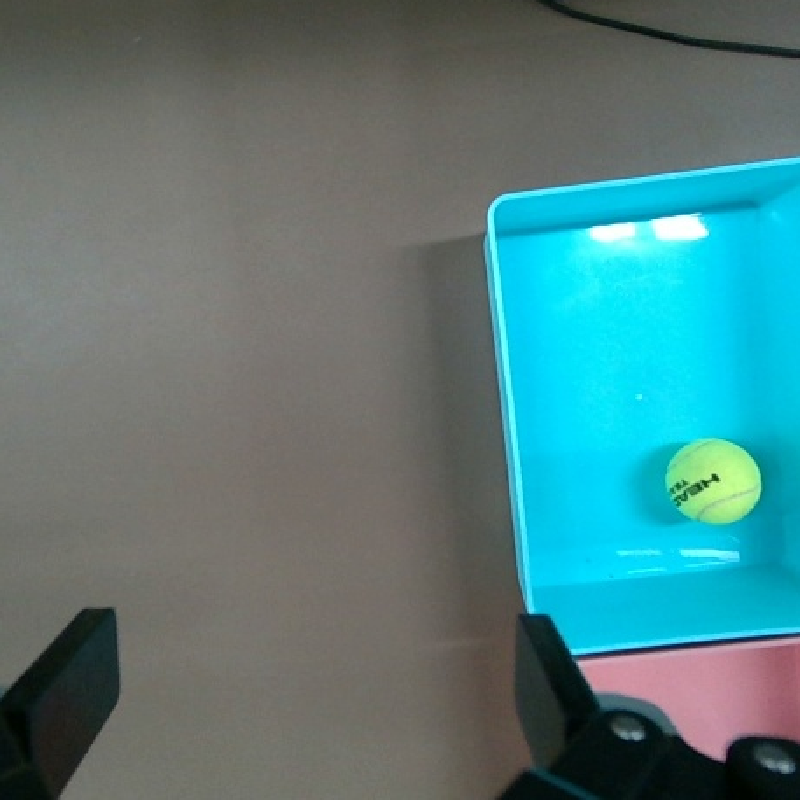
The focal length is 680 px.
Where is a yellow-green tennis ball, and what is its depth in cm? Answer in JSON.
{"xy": [715, 484], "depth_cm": 49.2}
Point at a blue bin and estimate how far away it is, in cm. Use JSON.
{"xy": [674, 308], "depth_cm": 54.5}
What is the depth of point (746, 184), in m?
0.472
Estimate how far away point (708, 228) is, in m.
0.540
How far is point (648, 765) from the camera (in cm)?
9.7
